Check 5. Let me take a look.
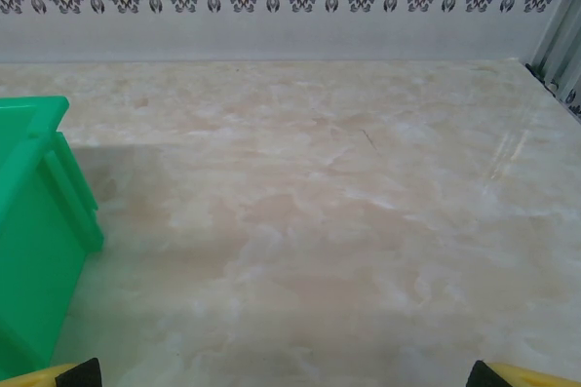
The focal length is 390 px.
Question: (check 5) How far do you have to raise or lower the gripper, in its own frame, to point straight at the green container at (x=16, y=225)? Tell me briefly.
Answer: Should be 0.5 inches up.

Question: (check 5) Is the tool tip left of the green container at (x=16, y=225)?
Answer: No

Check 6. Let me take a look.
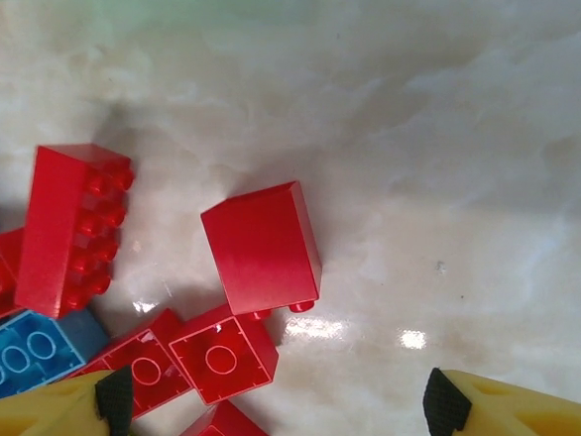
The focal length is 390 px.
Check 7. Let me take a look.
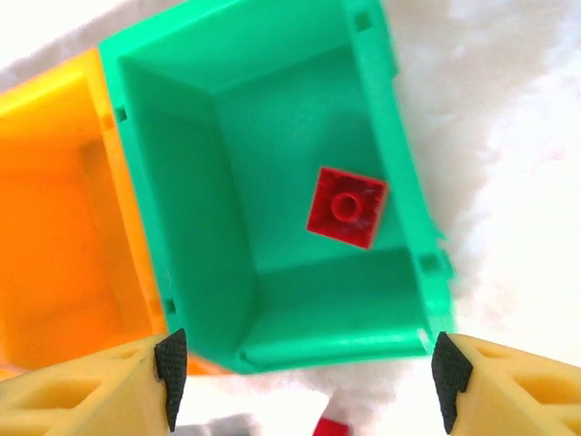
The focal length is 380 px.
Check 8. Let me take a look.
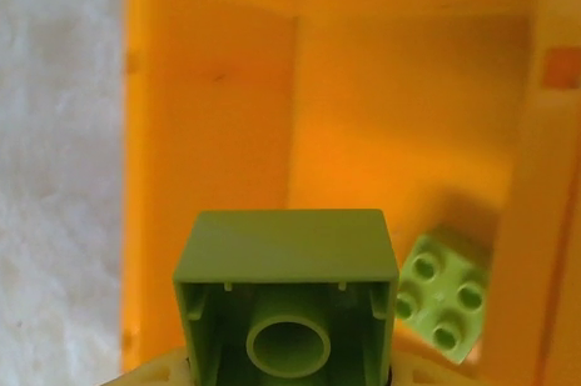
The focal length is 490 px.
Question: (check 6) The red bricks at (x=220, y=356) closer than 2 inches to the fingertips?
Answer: No

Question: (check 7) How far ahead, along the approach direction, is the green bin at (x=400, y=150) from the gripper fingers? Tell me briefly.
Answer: Roughly 2.4 inches.

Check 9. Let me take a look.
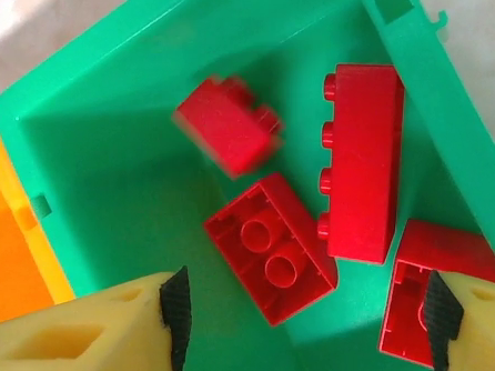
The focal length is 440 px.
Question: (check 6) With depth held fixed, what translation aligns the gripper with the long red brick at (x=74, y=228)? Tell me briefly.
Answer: 2.8 inches left and 0.6 inches up should do it.

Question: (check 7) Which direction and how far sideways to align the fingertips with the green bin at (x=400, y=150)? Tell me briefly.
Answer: Approximately 1.3 inches right.

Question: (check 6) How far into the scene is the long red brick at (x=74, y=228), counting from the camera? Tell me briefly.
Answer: Approximately 5.5 inches.

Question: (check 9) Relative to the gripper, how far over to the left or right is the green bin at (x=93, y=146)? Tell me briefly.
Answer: Approximately 2.8 inches left.

